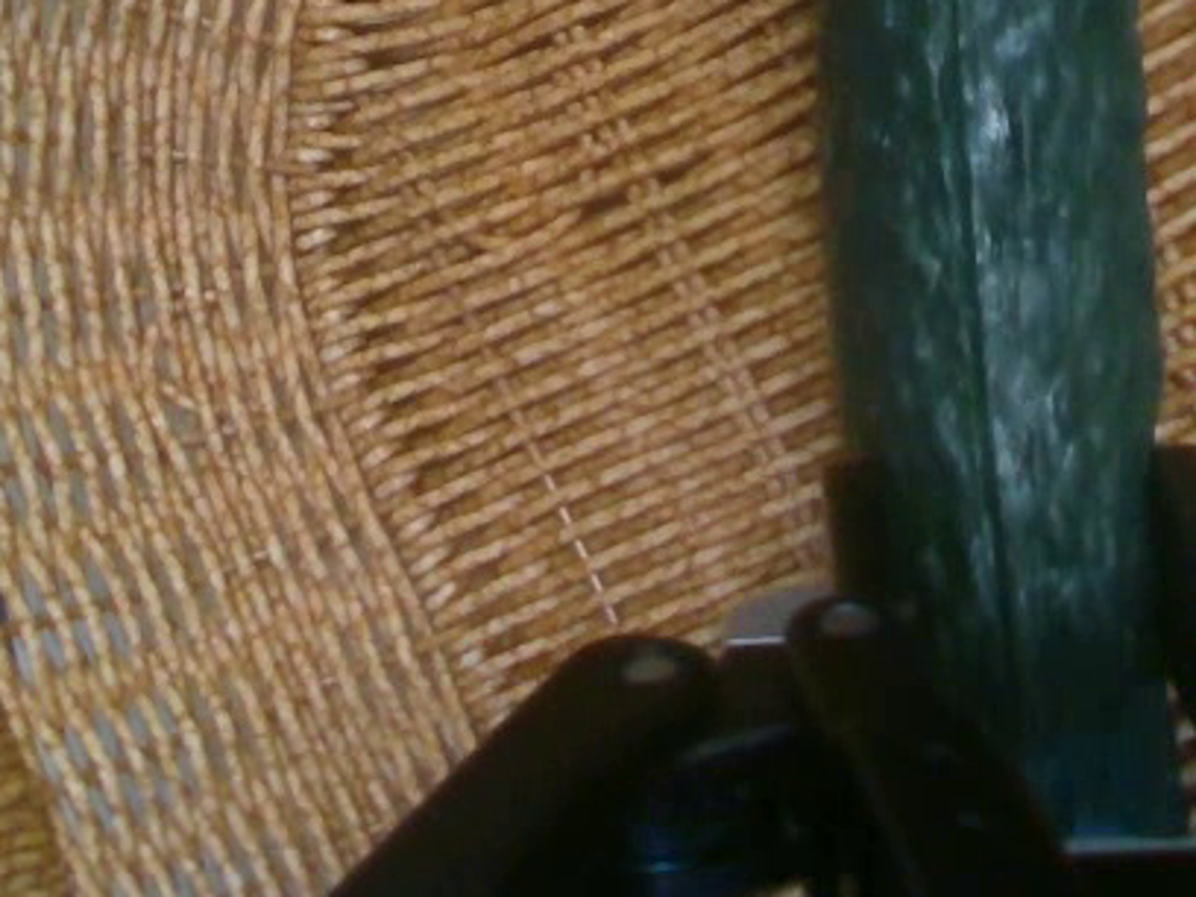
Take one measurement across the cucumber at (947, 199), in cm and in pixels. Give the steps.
True span ≈ 3.2 cm
Edge pixels: (828, 206), (1147, 189)
Apparent span = sqrt((1147 - 828)^2 + (206 - 189)^2) = 319 px
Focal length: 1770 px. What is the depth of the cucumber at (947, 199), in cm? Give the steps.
Distance = focal length * true span / apparent span = 1770 * 3.2 / 319 = 17.8 cm
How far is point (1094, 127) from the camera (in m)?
0.177
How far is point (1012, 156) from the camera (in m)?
0.174
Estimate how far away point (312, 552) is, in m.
0.261
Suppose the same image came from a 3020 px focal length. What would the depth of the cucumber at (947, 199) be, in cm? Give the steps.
Distance = focal length * true span / apparent span = 3020 * 3.2 / 319 = 30.3 cm
